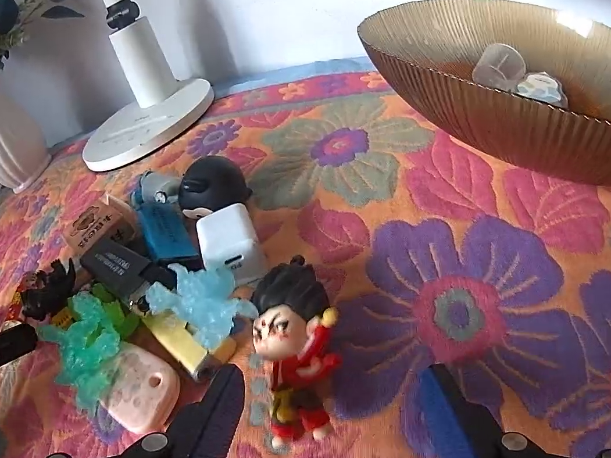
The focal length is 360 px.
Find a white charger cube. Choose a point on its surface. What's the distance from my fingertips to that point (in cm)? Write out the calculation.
Where the fingertips would meet: pixel (331, 377), depth: about 12.9 cm
White charger cube: pixel (231, 248), depth: about 15.0 cm
Forward = object depth - fingertip depth = 15.0 - 12.9 = 2.1 cm
Right of the fingertips: about -4.3 cm
Down from the fingertips: about -4.9 cm
Distance = sqrt(forward^2 + right^2 + down^2) = sqrt(2.1^2 + (-4.3)^2 + (-4.9)^2) = 6.8 cm
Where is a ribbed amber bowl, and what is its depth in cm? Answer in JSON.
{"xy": [546, 122], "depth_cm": 11.1}
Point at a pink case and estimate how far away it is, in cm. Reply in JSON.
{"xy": [138, 390], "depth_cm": 12.9}
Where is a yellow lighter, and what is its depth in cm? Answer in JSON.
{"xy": [185, 341], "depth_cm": 14.0}
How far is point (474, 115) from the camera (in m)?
0.14
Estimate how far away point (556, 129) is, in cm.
11.0
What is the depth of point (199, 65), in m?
0.37
